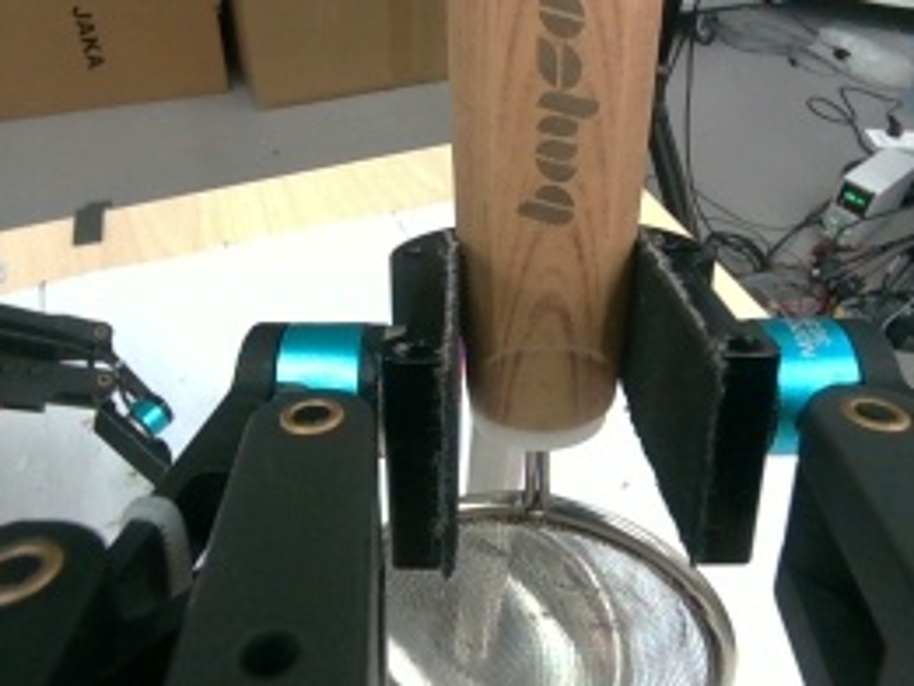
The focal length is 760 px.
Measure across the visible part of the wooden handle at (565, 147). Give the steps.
True span ~ 2.3 cm
Opposite edges: (457, 147), (646, 147)
Span in pixels = 646 - 457 = 189 px
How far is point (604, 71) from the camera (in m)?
0.087
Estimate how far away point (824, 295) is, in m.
1.586
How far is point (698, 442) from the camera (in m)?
0.079
